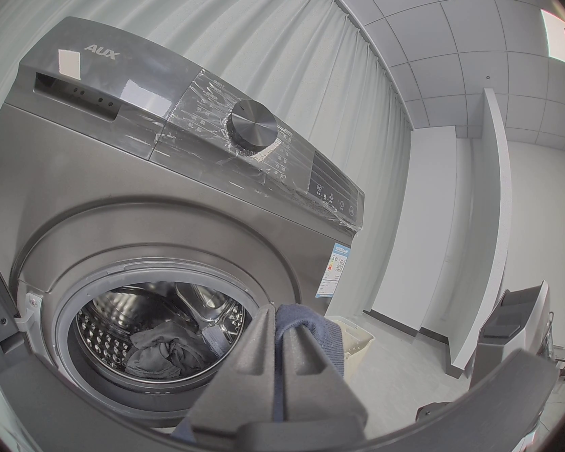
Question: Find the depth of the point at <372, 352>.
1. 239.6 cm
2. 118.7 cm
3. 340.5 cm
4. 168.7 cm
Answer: 2

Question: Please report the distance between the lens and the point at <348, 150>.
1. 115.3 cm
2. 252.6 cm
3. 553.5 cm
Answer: 1

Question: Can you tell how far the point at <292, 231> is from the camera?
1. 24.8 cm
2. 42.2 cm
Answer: 1

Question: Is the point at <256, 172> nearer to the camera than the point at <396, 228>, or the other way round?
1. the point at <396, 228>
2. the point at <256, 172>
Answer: 2

